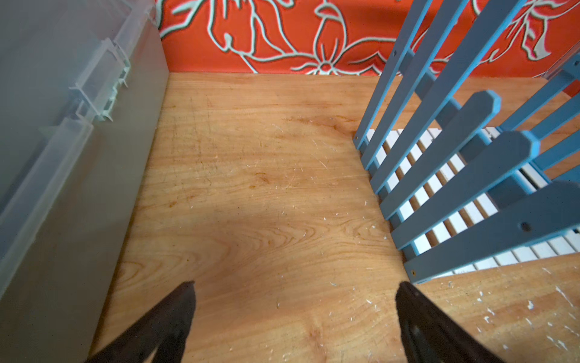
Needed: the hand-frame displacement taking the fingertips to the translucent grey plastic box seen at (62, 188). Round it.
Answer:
6in to the left, 1in up and 2in forward.
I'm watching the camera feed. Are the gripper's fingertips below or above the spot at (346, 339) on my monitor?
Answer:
Above.
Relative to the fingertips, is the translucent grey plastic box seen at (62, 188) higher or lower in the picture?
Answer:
Higher.
